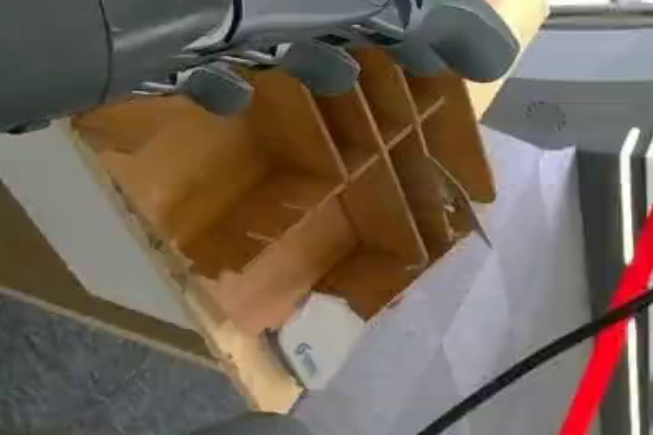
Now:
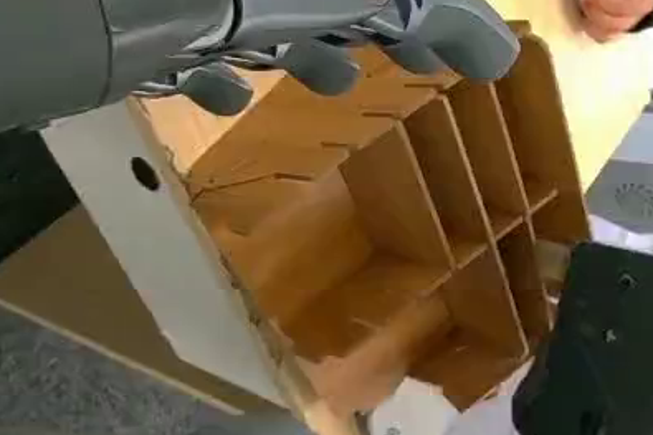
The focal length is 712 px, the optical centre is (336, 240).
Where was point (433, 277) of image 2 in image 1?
[328, 188]
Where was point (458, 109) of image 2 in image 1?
hidden
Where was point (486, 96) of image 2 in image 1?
hidden
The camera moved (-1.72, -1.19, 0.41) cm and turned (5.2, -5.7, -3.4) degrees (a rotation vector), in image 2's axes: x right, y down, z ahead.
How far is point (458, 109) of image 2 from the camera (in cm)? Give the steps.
In image 1: hidden, so can't triangulate
Depth ≈ 34.7 cm
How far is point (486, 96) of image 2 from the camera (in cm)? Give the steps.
In image 1: hidden, so can't triangulate
Depth ≈ 33.5 cm
